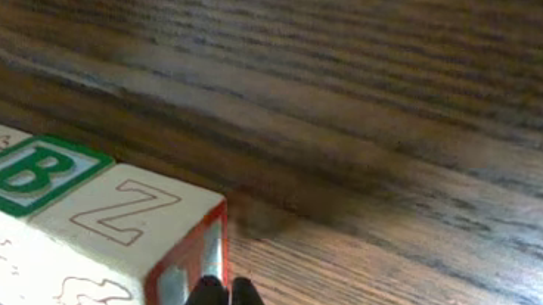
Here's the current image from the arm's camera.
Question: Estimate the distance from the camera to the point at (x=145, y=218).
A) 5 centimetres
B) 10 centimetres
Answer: B) 10 centimetres

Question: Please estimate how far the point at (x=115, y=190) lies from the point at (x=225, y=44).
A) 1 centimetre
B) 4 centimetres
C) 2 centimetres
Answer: B) 4 centimetres

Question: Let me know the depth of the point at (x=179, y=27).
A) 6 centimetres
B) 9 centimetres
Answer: B) 9 centimetres

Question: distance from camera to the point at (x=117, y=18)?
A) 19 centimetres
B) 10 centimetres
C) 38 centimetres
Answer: B) 10 centimetres

